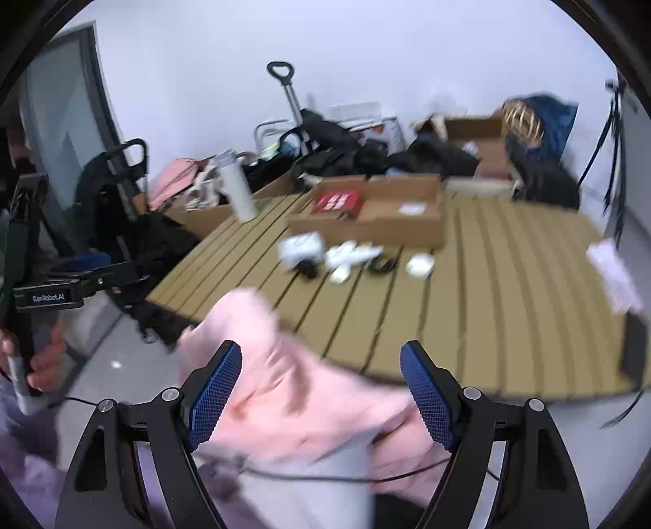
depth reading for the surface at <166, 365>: 99.0 centimeters.
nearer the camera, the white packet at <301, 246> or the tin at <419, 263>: The tin.
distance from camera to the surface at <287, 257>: 45.4 centimeters.
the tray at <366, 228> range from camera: 45.5 centimeters.
